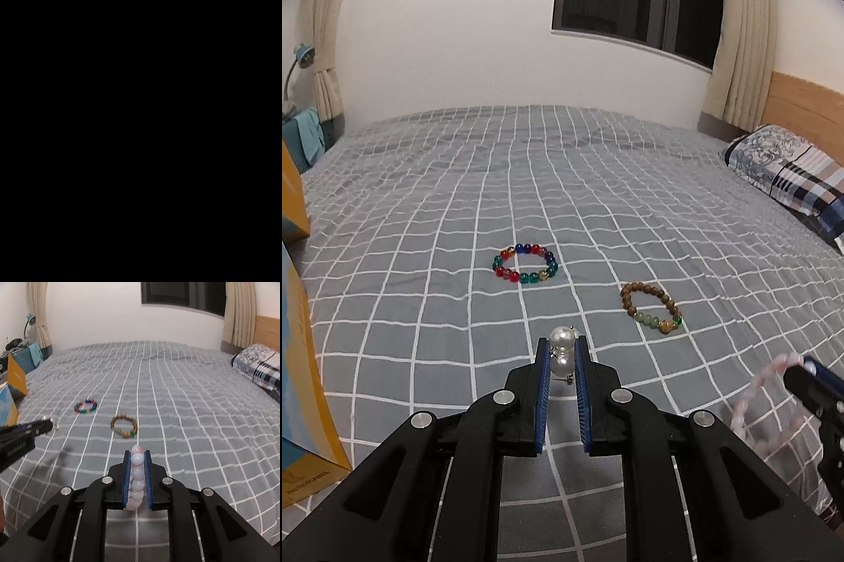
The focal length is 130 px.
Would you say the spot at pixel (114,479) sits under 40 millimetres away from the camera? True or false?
False
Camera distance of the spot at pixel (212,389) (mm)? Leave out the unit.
427
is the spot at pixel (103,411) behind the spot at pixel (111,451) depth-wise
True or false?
True
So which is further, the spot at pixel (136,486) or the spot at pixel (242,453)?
spot at pixel (242,453)
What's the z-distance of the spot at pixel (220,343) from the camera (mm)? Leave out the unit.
946
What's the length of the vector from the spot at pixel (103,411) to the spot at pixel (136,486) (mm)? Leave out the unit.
238
